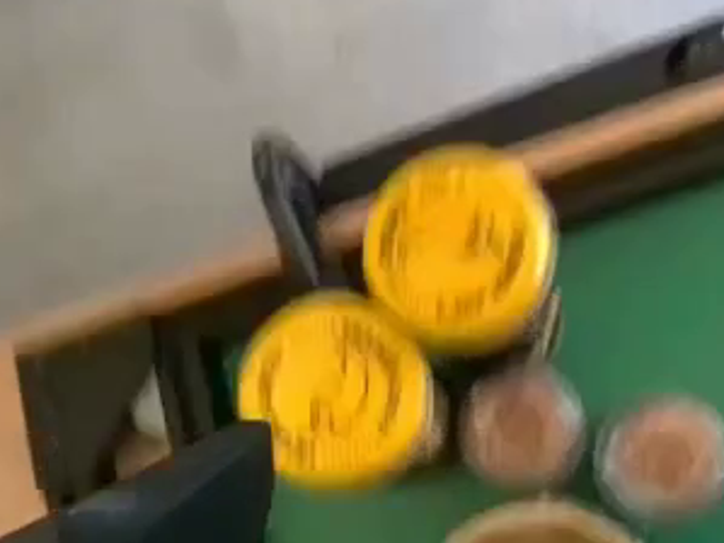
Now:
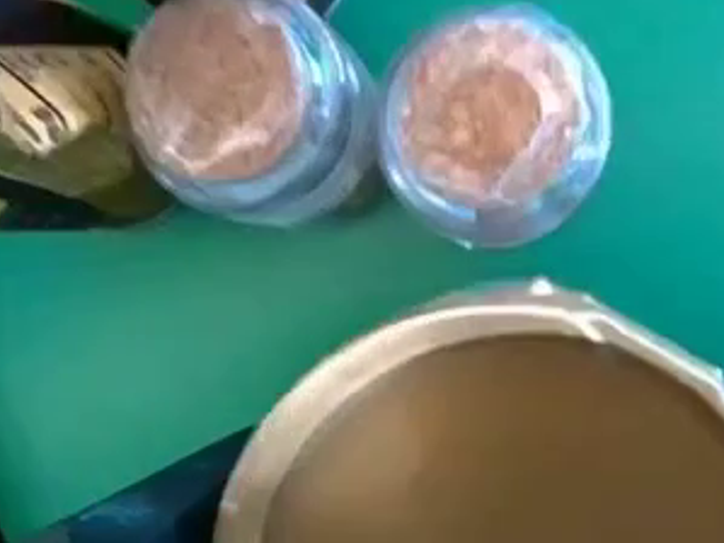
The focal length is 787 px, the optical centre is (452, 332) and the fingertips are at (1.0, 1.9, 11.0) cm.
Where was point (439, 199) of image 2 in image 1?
[637, 497]
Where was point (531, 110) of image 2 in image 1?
[692, 454]
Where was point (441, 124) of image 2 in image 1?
[641, 458]
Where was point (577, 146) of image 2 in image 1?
[716, 473]
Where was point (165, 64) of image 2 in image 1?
[493, 413]
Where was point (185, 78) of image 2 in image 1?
[503, 421]
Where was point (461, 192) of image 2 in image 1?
[651, 494]
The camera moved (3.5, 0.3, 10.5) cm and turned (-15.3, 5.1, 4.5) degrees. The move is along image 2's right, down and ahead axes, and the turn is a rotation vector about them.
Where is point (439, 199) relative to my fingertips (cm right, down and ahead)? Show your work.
In image 1: (637, 497)
Lens distortion: small
With the camera's turn undone = (637, 497) rotated by (15.3, -5.1, -4.5) degrees = (565, 272)
Disparity in x = 565 - 439 = 126 px
Pixels from centre = 565 - 452 = 113 px
Depth = (focal length · move right - pixels from centre · move ahead) / disparity = (787 · 3.5 - 113 · 10.5) / 126 = (2754.5 - 1186.5) / 126 = 1568 / 126 = 12.4 cm
Right of the camera = (x - centre x) · depth / focal length = (439 - 452) · 12.4 / 787 = -0.2 cm
Down from the camera = (y - centre y) · depth / focal length = (199 - 332) · 12.4 / 787 = -2.1 cm
From the fingertips = (right, down, depth) - fingertips = (-0.2, -2.1, 12.4) - (1.0, 1.9, 11.0) = (-1.2, -4.0, 1.4) cm
Between the fingers? no
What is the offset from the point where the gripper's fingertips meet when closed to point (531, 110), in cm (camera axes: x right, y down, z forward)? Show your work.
In image 1: (692, 454)
Lens distortion: small
With the camera's turn undone = (692, 454) rotated by (15.3, -5.1, -4.5) degrees = (617, 226)
Disparity in y = 226 - 110 = 116 px
Pixels from centre = 226 - 332 = -106 px
Depth = (focal length · move down - pixels from centre · move ahead) / disparity = (787 · 0.3 - (-106) · 10.5) / 116 = (236.1 - (-1113)) / 116 = 1349.1 / 116 = 11.6 cm
Right of the camera = (x - centre x) · depth / focal length = (531 - 452) · 11.6 / 787 = 1.2 cm
Down from the camera = (y - centre y) · depth / focal length = (110 - 332) · 11.6 / 787 = -3.3 cm
From the fingertips = (right, down, depth) - fingertips = (1.2, -3.3, 11.6) - (1.0, 1.9, 11.0) = (0.2, -5.2, 0.6) cm
Between the fingers? no
